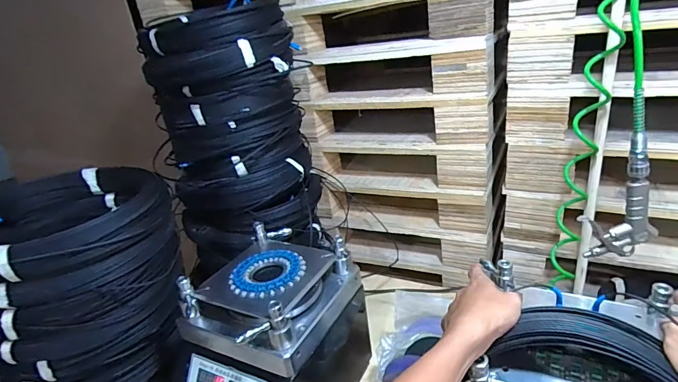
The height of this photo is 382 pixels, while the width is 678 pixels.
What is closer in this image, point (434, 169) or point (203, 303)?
point (203, 303)

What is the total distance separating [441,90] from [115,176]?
71.8 centimetres

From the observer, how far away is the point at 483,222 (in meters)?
0.990

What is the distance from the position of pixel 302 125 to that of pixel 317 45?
0.219 metres

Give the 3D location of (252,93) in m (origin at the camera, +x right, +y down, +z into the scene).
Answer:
(-0.183, -0.207, 0.849)

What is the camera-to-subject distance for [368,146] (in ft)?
3.493

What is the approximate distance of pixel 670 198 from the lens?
0.769 meters

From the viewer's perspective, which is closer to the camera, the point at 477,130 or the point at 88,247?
the point at 88,247

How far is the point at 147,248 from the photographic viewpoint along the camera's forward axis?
26.16 inches

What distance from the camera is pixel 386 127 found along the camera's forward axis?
1.195 m

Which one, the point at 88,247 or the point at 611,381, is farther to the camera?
the point at 88,247

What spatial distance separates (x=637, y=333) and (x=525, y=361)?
11.2cm

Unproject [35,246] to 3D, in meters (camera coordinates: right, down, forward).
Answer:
(-0.413, 0.076, 0.569)

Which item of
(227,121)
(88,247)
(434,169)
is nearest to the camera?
(88,247)

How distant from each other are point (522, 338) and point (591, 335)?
0.218ft

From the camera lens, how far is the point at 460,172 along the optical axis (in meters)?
0.956

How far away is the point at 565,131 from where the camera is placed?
795 millimetres

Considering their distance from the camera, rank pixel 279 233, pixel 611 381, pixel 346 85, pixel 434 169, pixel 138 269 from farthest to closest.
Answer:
pixel 346 85, pixel 434 169, pixel 279 233, pixel 138 269, pixel 611 381

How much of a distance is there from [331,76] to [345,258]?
2.827 ft

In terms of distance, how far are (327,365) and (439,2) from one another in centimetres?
75.2

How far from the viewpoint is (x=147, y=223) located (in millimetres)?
653

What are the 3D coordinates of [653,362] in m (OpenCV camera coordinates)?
(0.291, 0.158, 0.351)

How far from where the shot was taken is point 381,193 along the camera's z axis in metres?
1.093
